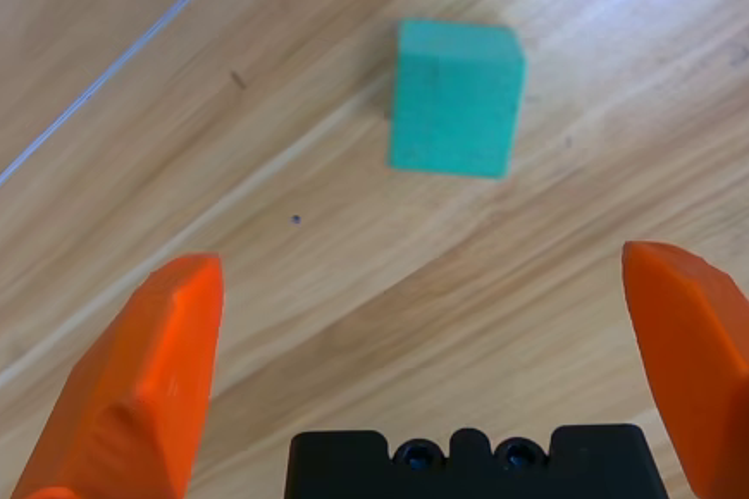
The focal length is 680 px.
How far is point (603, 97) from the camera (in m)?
0.255
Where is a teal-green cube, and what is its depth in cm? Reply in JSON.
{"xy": [462, 71], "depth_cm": 21.0}
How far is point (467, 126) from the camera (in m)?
0.220
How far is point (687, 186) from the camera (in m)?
0.273
